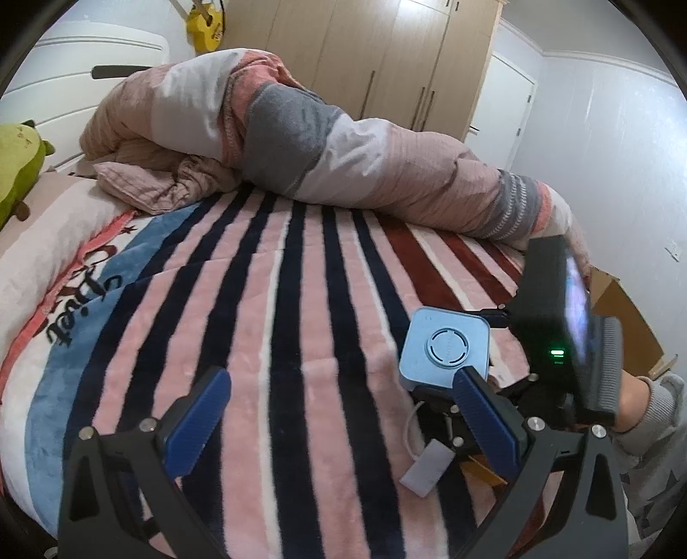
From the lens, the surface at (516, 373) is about 29.0 centimetres away.
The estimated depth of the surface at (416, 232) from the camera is 59.1 centimetres.
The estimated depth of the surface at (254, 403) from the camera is 21.0 centimetres.
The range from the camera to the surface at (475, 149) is 232.0 centimetres.
